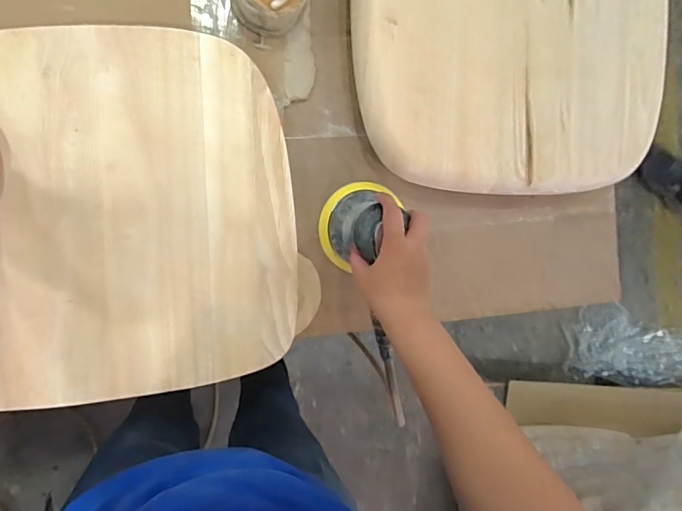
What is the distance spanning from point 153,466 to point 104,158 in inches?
12.97

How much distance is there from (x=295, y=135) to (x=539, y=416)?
1131 mm

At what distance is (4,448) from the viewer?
3.721ft

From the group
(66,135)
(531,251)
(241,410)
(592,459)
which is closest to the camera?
(66,135)

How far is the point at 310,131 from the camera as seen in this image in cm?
55.1

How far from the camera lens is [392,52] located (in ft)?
1.704

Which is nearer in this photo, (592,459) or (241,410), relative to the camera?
(241,410)

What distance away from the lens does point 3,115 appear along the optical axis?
1.364 ft

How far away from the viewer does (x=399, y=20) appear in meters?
0.516

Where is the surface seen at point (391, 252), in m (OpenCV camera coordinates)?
(0.050, -0.006, 0.482)

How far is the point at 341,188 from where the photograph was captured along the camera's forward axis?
56.8cm

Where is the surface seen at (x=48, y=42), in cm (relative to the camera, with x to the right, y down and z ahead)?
(-32.0, -23.3, 42.0)

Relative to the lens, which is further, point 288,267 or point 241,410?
point 241,410

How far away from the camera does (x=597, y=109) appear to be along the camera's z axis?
59.6cm

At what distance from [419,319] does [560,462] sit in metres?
0.981

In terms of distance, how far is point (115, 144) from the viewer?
0.456 m

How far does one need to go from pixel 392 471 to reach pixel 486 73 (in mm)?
1216

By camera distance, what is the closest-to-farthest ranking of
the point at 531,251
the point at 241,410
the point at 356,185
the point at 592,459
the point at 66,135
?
1. the point at 66,135
2. the point at 356,185
3. the point at 531,251
4. the point at 241,410
5. the point at 592,459

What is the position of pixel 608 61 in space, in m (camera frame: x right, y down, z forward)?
(0.338, -0.253, 0.597)

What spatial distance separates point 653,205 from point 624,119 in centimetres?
110.7

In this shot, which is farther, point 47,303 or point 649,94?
point 649,94

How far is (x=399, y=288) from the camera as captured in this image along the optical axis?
47.0 centimetres

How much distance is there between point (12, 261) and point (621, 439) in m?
1.427
